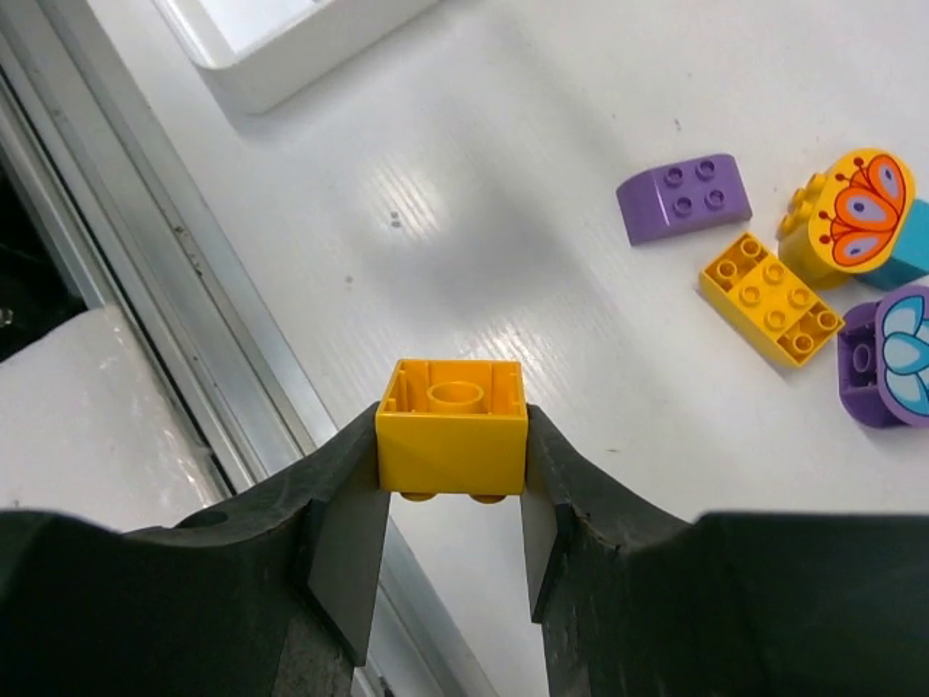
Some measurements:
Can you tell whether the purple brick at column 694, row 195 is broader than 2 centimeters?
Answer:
yes
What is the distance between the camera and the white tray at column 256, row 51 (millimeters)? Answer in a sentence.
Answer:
Measured from the camera, the white tray at column 256, row 51 is 280 millimeters away.
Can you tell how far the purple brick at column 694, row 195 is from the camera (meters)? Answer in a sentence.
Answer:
The distance between the lens and the purple brick at column 694, row 195 is 0.278 meters.
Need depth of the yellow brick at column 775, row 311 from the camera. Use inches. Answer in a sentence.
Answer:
In camera coordinates, the yellow brick at column 775, row 311 has a depth of 10.4 inches.
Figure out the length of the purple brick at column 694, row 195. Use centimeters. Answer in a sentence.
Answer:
The real-world length of the purple brick at column 694, row 195 comes to approximately 5.9 centimeters.
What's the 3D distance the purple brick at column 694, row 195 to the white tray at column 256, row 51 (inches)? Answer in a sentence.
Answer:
Taking depth into account, the purple brick at column 694, row 195 and the white tray at column 256, row 51 are 9.0 inches apart.
